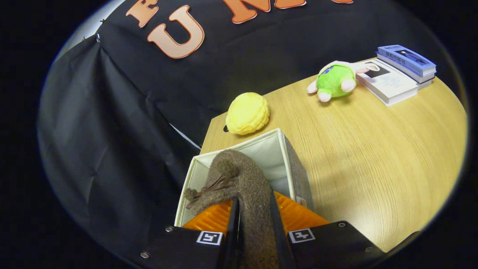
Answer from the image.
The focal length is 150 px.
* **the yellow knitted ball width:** 5.7 inches
